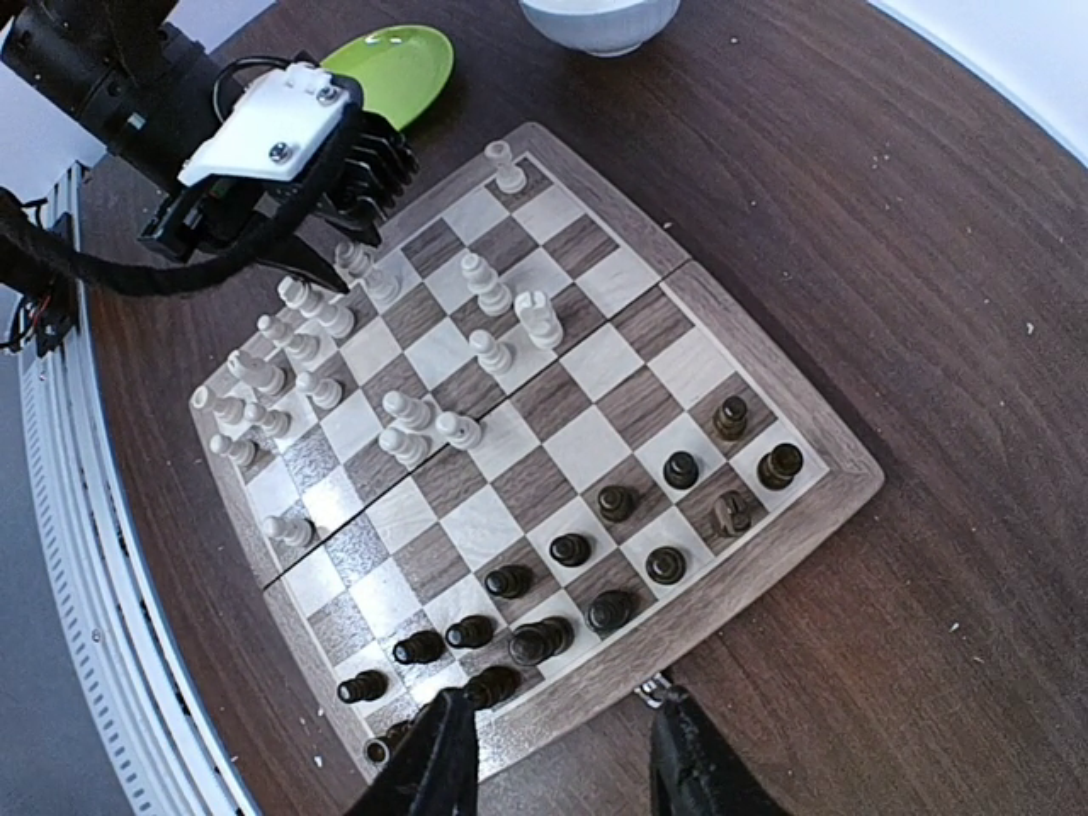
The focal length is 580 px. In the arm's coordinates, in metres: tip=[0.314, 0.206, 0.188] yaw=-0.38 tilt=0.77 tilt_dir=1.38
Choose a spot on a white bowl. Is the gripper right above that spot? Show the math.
White bowl: pixel (595, 26)
Going straight down, the gripper lands at: (628, 645)
Error right in the image ≈ 0.010 m, after correcting for the viewing angle (in raw pixels, the point is left of the landing spot)
Error up in the image ≈ 0.347 m
Image right, in the arm's axes = (cos(yaw), sin(yaw)) = (cos(-0.38), sin(-0.38)) = (0.929, -0.371)
Image up, in the arm's axes = (-sin(yaw), cos(yaw)) = (0.371, 0.929)
Move = error right · image right + error up · image up = 0.010 · (0.929, -0.371) + 0.347 · (0.371, 0.929) = (0.138, 0.319) m
Goal = tip + move = (0.314, 0.206) + (0.138, 0.319) = (0.452, 0.525) m
Length of the move = √(0.138² + 0.319²) = 0.348 m
Lined up (within 0.02 m)? 0.348 ≥ 0.02, so no
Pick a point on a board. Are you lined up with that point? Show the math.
Board: pixel (587, 415)
Going straight down, the gripper lands at: (628, 645)
Error right in the image ≈ -0.014 m
Error up in the image ≈ 0.104 m
Image right, in the arm's axes = (cos(yaw), sin(yaw)) = (cos(-0.38), sin(-0.38)) = (0.929, -0.371)
Image up, in the arm's axes = (-sin(yaw), cos(yaw)) = (0.371, 0.929)
Move = error right · image right + error up · image up = -0.014 · (0.929, -0.371) + 0.104 · (0.371, 0.929) = (0.026, 0.102) m
Goal = tip + move = (0.314, 0.206) + (0.026, 0.102) = (0.340, 0.308) m
Length of the move = √(0.026² + 0.102²) = 0.105 m
Lined up (within 0.02 m)? 0.105 ≥ 0.02, so no
